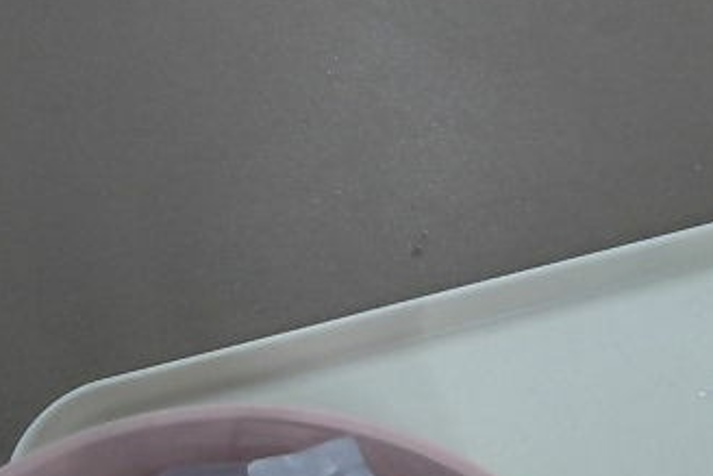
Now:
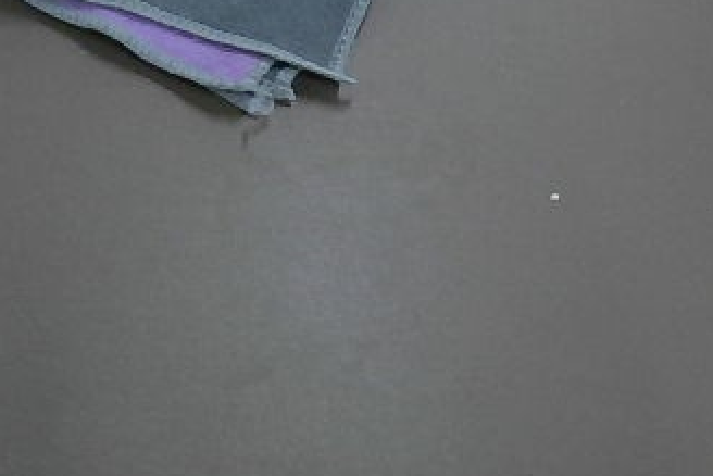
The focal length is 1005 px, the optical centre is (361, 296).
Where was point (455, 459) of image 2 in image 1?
[344, 209]
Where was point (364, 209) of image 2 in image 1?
[232, 13]
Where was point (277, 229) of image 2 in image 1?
[159, 52]
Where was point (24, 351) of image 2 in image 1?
out of view
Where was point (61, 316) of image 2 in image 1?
out of view
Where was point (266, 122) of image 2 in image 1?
out of view
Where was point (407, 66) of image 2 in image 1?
out of view
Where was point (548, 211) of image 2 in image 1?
out of view
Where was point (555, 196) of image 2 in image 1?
out of view
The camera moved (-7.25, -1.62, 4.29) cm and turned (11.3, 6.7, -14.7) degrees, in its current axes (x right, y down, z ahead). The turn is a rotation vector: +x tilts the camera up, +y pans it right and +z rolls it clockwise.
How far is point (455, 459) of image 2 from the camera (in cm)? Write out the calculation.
Same point in image 1: (344, 209)
Lens distortion: small
With the camera's turn undone = (344, 209) rotated by (-11.3, -6.7, 14.7) degrees = (224, 389)
Shift in x = 224 − 455 = -231 px
Pixels from centre = 224 − 361 = -137 px
Depth = (focal length × move right − pixels from centre × move ahead) ÷ shift = (1005 × (-7.25) − (-137) × 4.29) ÷ (-231) = (-7286.25 − (-587.73)) ÷ (-231) = -6698.52 ÷ (-231) = 29.0 cm
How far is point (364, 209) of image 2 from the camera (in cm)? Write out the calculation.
Same point in image 1: (232, 13)
Lens distortion: small
With the camera's turn undone = (232, 13) rotated by (-11.3, -6.7, 14.7) degrees = (169, 176)
Shift in x = 169 − 364 = -195 px
Pixels from centre = 169 − 361 = -192 px
Depth = (focal length × move right − pixels from centre × move ahead) ÷ shift = (1005 × (-7.25) − (-192) × 4.29) ÷ (-195) = (-7286.25 − (-823.68)) ÷ (-195) = -6462.57 ÷ (-195) = 33.1 cm
